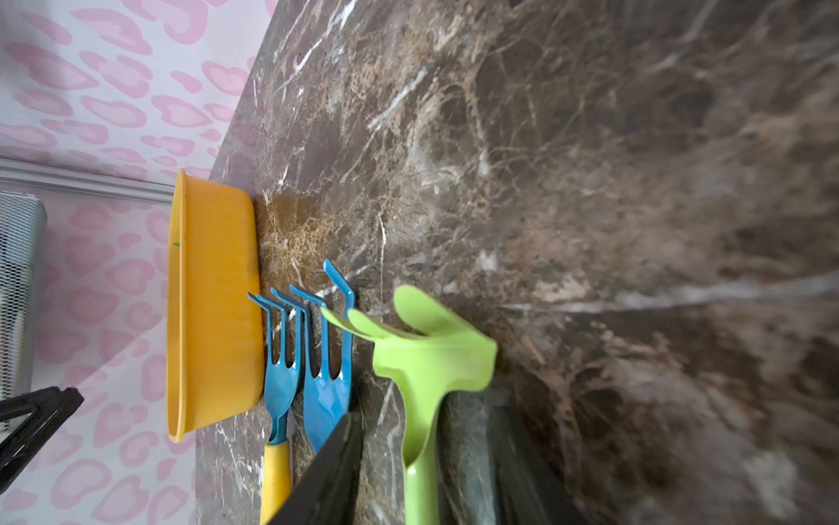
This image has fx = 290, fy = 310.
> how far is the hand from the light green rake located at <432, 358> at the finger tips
2.9 cm
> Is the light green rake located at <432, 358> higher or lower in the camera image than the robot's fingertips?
higher
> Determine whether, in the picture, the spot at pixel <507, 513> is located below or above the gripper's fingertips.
below
